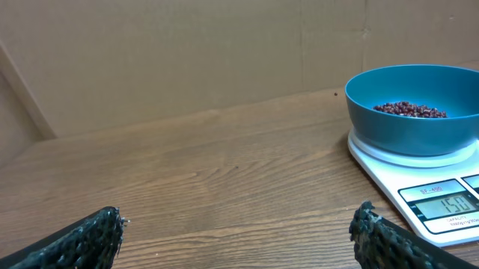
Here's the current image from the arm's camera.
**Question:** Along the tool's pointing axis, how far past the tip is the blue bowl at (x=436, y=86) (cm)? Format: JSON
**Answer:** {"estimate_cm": 27.4}

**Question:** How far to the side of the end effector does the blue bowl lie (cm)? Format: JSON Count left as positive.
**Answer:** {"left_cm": -28.3}

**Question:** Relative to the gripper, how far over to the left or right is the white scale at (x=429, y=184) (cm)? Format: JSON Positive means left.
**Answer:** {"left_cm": -21.3}

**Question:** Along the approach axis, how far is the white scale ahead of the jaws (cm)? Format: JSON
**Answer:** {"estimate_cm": 14.9}

